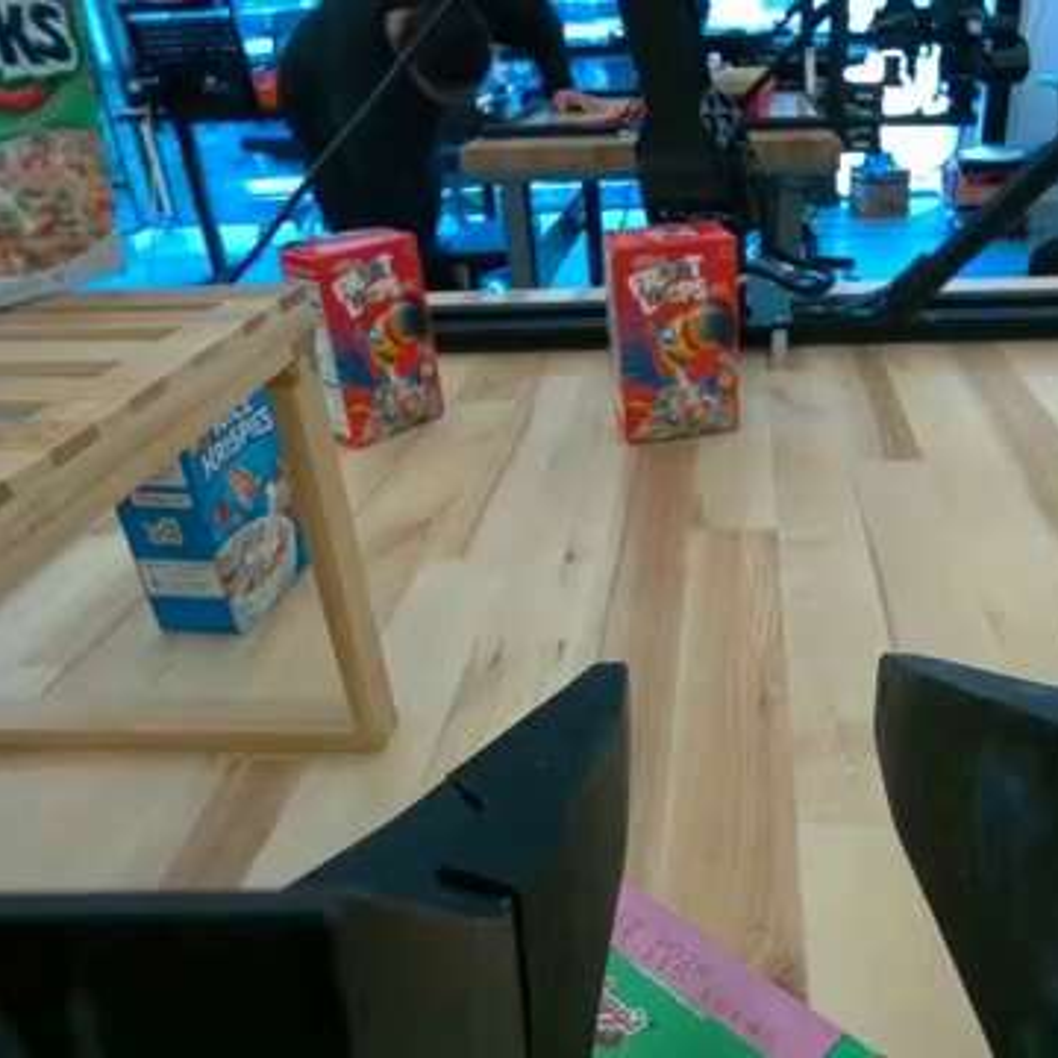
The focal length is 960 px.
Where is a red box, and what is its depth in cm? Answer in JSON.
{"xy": [674, 260], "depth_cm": 55.7}
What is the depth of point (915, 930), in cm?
27.7
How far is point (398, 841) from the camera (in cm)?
6.4
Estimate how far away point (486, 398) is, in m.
0.696
